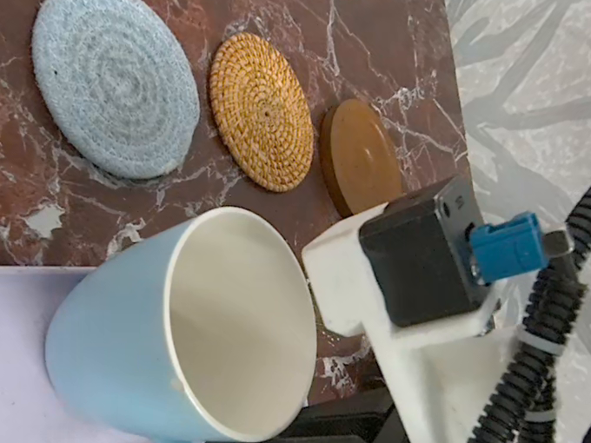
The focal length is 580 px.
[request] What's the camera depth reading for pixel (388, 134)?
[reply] about 59 centimetres
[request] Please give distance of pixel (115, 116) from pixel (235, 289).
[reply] about 13 centimetres
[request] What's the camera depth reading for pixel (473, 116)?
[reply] about 82 centimetres
